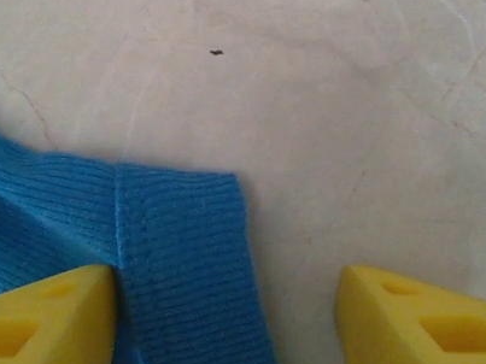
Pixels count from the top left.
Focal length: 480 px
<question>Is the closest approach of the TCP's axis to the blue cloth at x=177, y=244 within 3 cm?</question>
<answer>Yes</answer>
